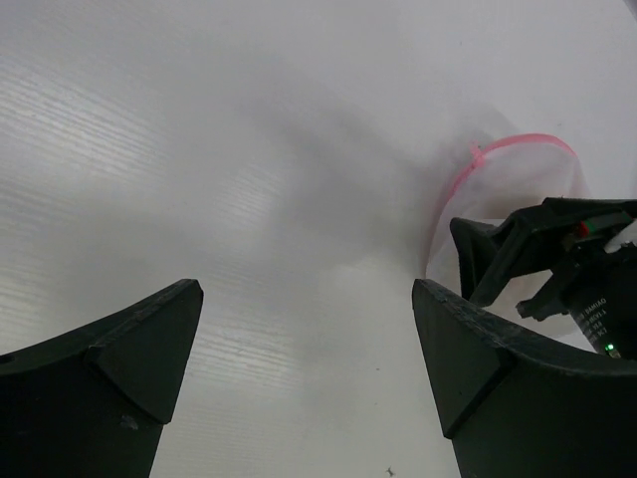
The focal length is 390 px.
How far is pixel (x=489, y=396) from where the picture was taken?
Roughly 86 millimeters
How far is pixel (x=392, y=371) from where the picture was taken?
Roughly 375 millimeters
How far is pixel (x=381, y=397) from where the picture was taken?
Roughly 373 millimeters
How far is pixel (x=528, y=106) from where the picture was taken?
Roughly 420 millimeters
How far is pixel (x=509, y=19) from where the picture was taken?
Roughly 388 millimeters
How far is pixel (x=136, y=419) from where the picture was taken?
Roughly 100 millimeters
